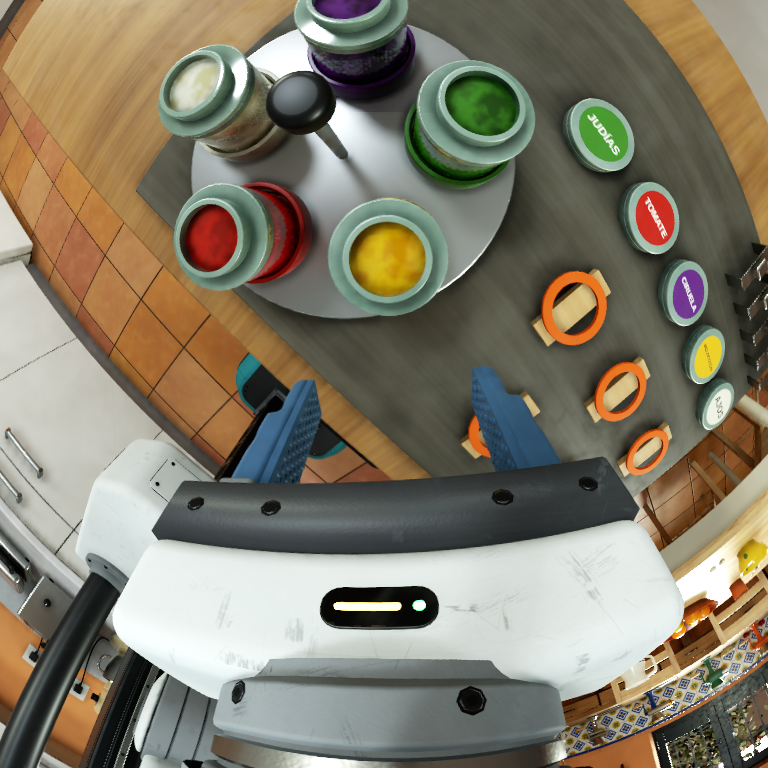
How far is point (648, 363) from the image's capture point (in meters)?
0.252

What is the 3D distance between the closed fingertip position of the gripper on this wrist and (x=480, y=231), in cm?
12.8

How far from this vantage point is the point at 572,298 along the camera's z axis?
0.744 ft

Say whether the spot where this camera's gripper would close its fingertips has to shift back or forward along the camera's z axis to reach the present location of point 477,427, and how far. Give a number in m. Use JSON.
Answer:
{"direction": "forward", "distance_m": 0.108}

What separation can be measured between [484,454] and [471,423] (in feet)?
0.114

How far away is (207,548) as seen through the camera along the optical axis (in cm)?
6.0

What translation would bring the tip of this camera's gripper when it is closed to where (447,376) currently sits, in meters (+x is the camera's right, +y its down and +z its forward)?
(0.045, -0.009, 0.103)

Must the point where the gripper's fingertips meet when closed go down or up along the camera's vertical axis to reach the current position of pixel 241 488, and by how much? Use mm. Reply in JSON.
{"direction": "down", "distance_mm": 22}

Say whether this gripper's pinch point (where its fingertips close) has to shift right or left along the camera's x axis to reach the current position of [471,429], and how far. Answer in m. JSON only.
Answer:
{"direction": "right", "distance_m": 0.066}

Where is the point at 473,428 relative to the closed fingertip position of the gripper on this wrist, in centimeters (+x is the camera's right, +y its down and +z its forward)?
(6.8, 3.2, 10.9)

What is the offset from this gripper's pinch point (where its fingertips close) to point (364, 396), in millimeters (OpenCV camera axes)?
(-21, 6, 114)

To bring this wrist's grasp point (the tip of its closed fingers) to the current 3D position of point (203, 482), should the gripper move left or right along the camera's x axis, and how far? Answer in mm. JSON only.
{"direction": "left", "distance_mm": 52}

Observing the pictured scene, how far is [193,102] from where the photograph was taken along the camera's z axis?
11.5 cm

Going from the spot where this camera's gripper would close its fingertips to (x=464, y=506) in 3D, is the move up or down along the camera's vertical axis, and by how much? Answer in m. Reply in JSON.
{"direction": "down", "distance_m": 0.021}

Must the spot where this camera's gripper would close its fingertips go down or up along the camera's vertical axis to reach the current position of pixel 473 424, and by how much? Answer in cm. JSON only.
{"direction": "down", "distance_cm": 2.9}

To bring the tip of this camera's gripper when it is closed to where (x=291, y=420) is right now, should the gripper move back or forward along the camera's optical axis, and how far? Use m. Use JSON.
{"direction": "back", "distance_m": 0.034}

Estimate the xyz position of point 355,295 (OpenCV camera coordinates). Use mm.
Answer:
(-14, -42, 162)

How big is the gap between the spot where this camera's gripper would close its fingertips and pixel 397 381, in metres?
0.107
